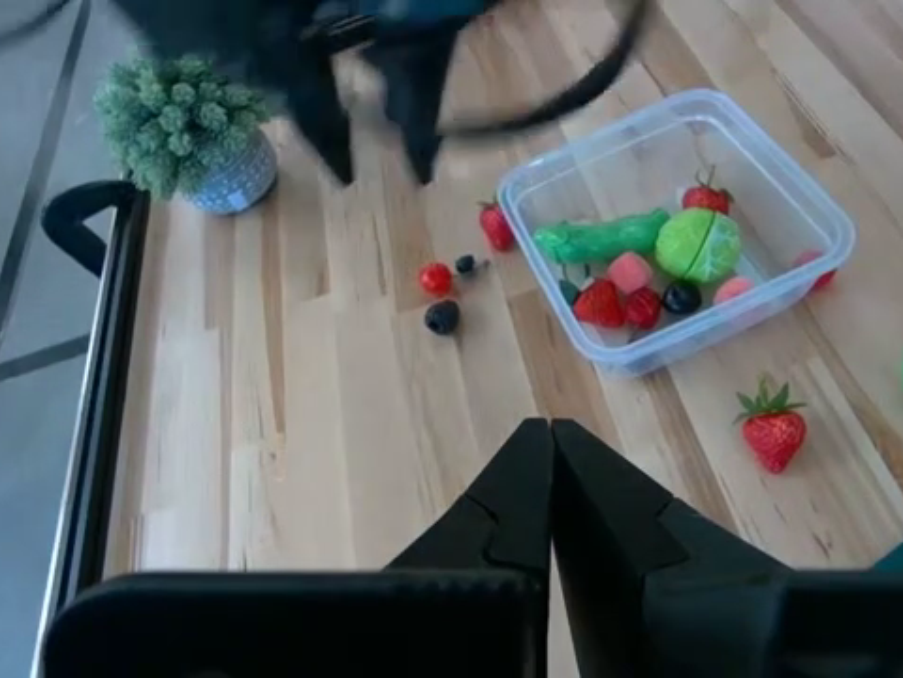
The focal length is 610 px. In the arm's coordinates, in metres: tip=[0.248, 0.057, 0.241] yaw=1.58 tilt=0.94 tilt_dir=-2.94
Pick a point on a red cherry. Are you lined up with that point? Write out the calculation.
Red cherry: pixel (433, 274)
Going straight down, the gripper lands at: (647, 634)
Gap right in the picture ≈ -0.125 m
Gap up in the picture ≈ 0.248 m
Picture right, in the arm's axes = (cos(yaw), sin(yaw)) = (cos(1.58), sin(1.58)) = (-0.009, 1.000)
Picture up, in the arm's axes = (-sin(yaw), cos(yaw)) = (-1.000, -0.009)
Move = gap right × picture right + gap up × picture up = -0.125 × (-0.009, 1.000) + 0.248 × (-1.000, -0.009) = (-0.247, -0.127) m
Target = tip + move = (0.248, 0.057) + (-0.247, -0.127) = (0.001, -0.070) m
Distance to move = √((-0.247)² + (-0.127)²) = 0.278 m
Lined up (within 0.02 m)? 0.278 ≥ 0.02, so no
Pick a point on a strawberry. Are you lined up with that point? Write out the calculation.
Strawberry: pixel (772, 430)
Going straight down, the gripper lands at: (647, 634)
Gap right in the picture ≈ 0.081 m
Gap up in the picture ≈ 0.096 m
Picture right, in the arm's axes = (cos(yaw), sin(yaw)) = (cos(1.58), sin(1.58)) = (-0.009, 1.000)
Picture up, in the arm's axes = (-sin(yaw), cos(yaw)) = (-1.000, -0.009)
Move = gap right × picture right + gap up × picture up = 0.081 × (-0.009, 1.000) + 0.096 × (-1.000, -0.009) = (-0.097, 0.080) m
Target = tip + move = (0.248, 0.057) + (-0.097, 0.080) = (0.151, 0.137) m
Distance to move = √((-0.097)² + 0.080²) = 0.126 m
Lined up (within 0.02 m)? 0.126 ≥ 0.02, so no
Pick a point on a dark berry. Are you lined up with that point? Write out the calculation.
Dark berry: pixel (443, 319)
Going straight down, the gripper lands at: (647, 634)
Gap right in the picture ≈ -0.116 m
Gap up in the picture ≈ 0.207 m
Picture right, in the arm's axes = (cos(yaw), sin(yaw)) = (cos(1.58), sin(1.58)) = (-0.009, 1.000)
Picture up, in the arm's axes = (-sin(yaw), cos(yaw)) = (-1.000, -0.009)
Move = gap right × picture right + gap up × picture up = -0.116 × (-0.009, 1.000) + 0.207 × (-1.000, -0.009) = (-0.206, -0.118) m
Target = tip + move = (0.248, 0.057) + (-0.206, -0.118) = (0.042, -0.061) m
Distance to move = √((-0.206)² + (-0.118)²) = 0.237 m
Lined up (within 0.02 m)? 0.237 ≥ 0.02, so no
